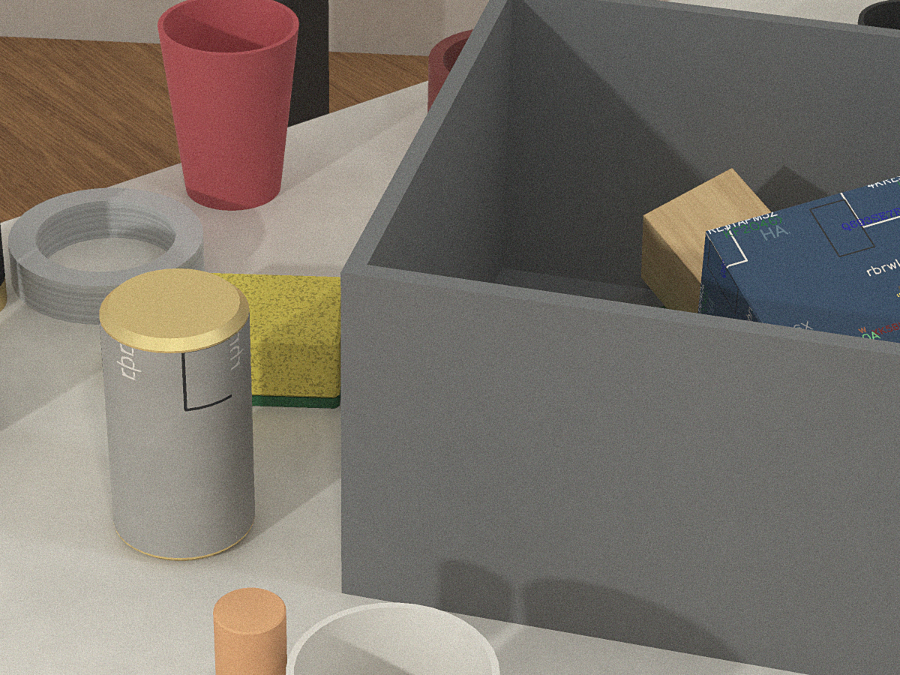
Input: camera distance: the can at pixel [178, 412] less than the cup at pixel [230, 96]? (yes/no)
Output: yes
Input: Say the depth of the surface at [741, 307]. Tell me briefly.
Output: The camera is 102 cm from the surface at [741, 307].
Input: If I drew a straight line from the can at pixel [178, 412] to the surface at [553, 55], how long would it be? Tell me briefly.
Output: roughly 31 cm
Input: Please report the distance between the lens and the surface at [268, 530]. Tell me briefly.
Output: Somewhere near 110 cm.
